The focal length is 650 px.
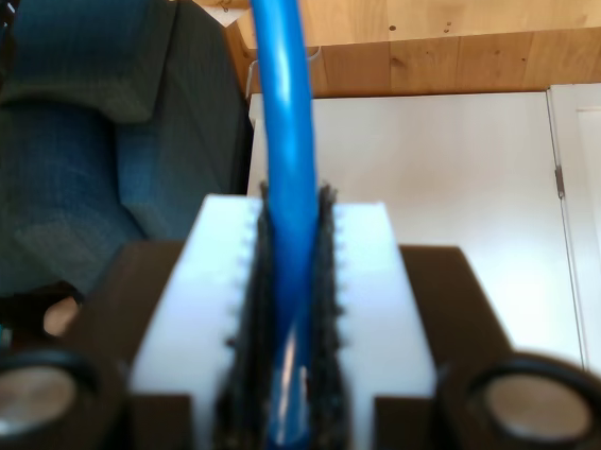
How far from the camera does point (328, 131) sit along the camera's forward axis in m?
2.15

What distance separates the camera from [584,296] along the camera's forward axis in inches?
70.17

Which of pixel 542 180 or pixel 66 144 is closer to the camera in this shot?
pixel 66 144

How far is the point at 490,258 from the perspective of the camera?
1858 millimetres

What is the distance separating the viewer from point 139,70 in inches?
46.57

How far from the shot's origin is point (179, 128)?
138.9cm

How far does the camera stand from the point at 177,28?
4.516ft

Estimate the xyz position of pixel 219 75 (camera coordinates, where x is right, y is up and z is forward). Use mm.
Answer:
(-215, 395, 1712)

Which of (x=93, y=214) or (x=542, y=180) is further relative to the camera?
(x=542, y=180)

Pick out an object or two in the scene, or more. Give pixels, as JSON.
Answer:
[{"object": "cable", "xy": [281, 82]}]

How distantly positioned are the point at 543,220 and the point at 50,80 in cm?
139.0

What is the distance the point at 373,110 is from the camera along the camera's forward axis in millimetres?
2153

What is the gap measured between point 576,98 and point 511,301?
0.73 metres

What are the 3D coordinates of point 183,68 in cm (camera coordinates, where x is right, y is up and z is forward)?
(-25.4, 34.0, 140.8)

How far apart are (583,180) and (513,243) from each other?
0.989ft

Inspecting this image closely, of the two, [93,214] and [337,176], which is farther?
[337,176]

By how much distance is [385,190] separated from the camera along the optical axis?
201.1cm

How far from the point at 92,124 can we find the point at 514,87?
1.42 meters
